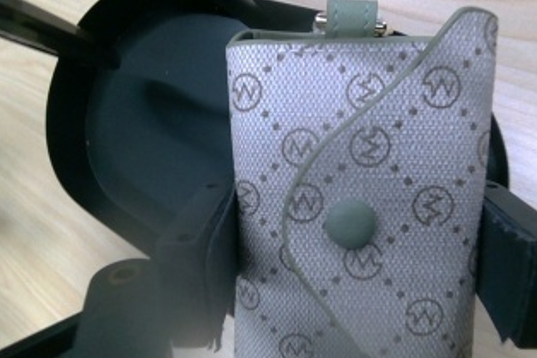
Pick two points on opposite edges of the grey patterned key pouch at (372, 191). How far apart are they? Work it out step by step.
True size ≈ 5.3 cm
Edges: (236, 191), (483, 191)
Size in the image = 483 - 236 = 247 px
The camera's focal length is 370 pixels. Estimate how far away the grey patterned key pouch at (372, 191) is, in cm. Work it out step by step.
Distance = focal length * true size / size in the image = 370 * 5.3 / 247 = 7.9 cm
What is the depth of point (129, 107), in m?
0.264
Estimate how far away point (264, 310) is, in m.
0.084
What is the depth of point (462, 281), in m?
0.079
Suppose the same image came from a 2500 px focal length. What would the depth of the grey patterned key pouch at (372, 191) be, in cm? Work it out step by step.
Distance = focal length * true size / size in the image = 2500 * 5.3 / 247 = 53.6 cm
